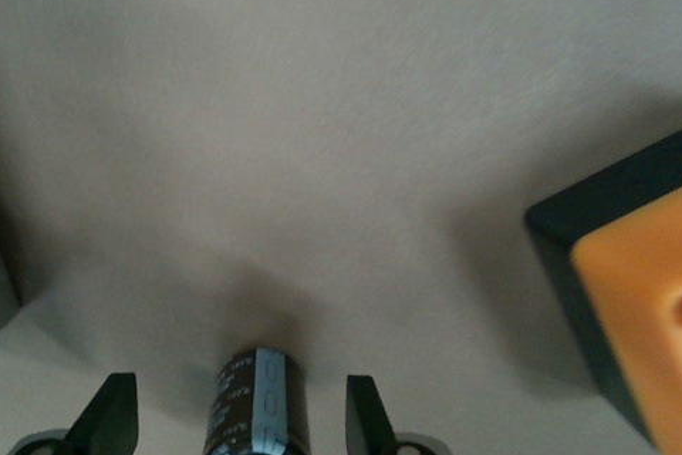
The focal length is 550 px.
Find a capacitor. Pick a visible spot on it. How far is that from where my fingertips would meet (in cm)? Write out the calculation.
Where the fingertips would meet: pixel (239, 420), depth ~ 16.4 cm
Capacitor: pixel (257, 451), depth ~ 13.1 cm
Ahead = object depth - fingertip depth = 13.1 - 16.4 = -3.3 cm
Right of the fingertips ~ 0.6 cm
Down from the fingertips ~ -0.5 cm
Total distance = sqrt(ahead**2 + right**2 + down**2) = sqrt((-3.3)**2 + 0.6**2 + (-0.5)**2) = 3.4 cm
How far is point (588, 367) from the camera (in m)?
0.177
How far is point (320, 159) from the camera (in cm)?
16.0
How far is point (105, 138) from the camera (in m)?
0.158
